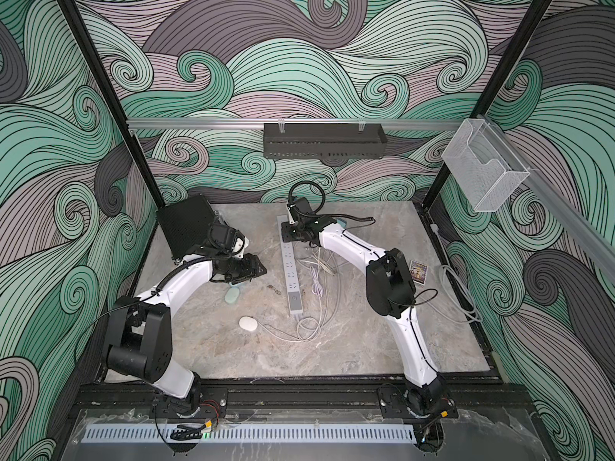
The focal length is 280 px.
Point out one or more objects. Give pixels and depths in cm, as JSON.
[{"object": "lavender coiled cable", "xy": [316, 287], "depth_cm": 95.5}, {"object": "black base rail", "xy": [438, 402], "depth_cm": 69.0}, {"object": "white earbud case", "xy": [248, 323], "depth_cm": 87.6}, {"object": "grey cable right edge", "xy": [459, 300], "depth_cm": 96.1}, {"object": "white slotted cable duct", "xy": [93, 435], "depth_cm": 70.7}]
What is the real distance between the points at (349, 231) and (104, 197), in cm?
75.7
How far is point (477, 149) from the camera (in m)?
0.96
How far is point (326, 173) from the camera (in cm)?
116.7
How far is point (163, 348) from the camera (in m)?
0.46
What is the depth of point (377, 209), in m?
1.22
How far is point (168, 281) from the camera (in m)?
0.53
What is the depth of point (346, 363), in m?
0.82
